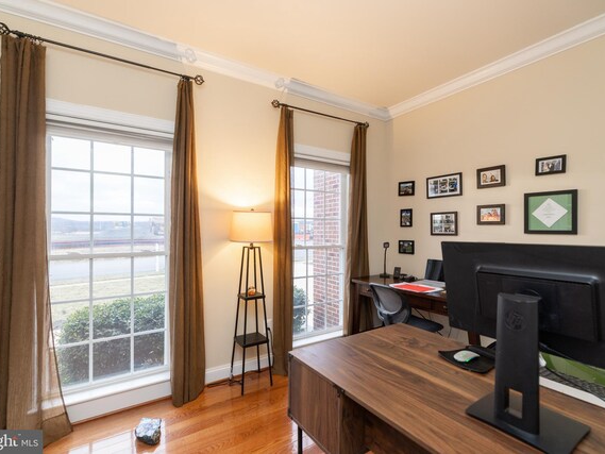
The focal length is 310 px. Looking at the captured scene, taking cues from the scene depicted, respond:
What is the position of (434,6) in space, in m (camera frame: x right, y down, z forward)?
(0.90, -1.50, 2.05)

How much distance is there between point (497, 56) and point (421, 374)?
2.83 metres

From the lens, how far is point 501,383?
902mm

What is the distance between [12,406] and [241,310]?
1.57 meters

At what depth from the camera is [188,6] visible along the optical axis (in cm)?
211

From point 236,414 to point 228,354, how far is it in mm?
599

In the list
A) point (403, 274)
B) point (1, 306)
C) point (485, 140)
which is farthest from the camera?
point (403, 274)

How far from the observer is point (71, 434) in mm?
2073

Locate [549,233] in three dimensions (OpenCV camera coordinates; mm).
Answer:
(2010, 52, 2439)

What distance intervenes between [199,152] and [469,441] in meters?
2.59

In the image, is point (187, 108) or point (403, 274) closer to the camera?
point (187, 108)

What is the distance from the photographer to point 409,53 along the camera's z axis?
2619 mm

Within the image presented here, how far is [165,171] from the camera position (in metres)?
2.61

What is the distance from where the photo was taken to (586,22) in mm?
2192

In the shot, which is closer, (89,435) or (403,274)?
(89,435)

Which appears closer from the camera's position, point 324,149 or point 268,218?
point 268,218

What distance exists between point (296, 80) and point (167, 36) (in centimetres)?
119

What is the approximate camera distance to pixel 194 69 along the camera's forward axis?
2650mm

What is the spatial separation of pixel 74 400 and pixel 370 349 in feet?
7.04

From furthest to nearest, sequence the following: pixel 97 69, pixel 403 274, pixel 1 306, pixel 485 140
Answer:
pixel 403 274
pixel 485 140
pixel 97 69
pixel 1 306

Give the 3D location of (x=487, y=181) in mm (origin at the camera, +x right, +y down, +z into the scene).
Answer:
(1761, -435, 2861)

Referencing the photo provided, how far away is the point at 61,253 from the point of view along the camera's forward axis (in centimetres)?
224

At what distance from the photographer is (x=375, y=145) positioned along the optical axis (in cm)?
383
